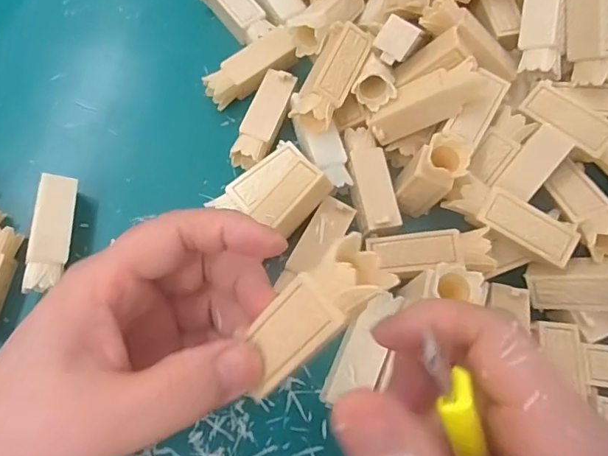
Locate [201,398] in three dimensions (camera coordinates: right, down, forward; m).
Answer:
(-0.032, 0.052, 0.156)

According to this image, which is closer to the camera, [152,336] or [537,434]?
[537,434]

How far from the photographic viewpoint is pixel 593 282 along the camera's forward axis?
261 millimetres

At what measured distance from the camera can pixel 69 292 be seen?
15.9cm

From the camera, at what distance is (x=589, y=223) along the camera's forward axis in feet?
0.855

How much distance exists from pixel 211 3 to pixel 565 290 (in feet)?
0.875

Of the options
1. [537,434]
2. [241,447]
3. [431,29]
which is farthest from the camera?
[431,29]

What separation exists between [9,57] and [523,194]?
1.074 feet

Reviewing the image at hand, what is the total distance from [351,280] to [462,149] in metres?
0.130

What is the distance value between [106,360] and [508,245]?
21.1 cm

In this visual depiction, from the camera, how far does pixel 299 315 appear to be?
0.157 meters

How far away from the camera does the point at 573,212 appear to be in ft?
0.879

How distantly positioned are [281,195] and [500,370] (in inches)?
5.45

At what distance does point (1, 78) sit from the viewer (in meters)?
0.295

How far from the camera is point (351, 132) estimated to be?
28.7 cm

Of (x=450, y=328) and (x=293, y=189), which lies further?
(x=293, y=189)

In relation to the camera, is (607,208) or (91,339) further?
(607,208)

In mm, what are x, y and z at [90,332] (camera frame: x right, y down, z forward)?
(-70, 34, 158)

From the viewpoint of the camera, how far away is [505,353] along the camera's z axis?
6.13 inches

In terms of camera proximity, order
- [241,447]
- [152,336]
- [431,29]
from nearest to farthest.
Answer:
[152,336]
[241,447]
[431,29]

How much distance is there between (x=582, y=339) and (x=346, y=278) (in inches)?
7.09

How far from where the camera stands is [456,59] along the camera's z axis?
0.869 feet

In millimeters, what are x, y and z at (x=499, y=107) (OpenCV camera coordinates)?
(107, -67, 279)
